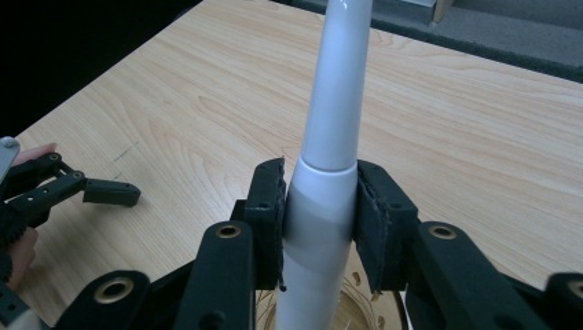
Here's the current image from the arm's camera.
| long white-and-grey handle position in the image | column 329, row 150 |
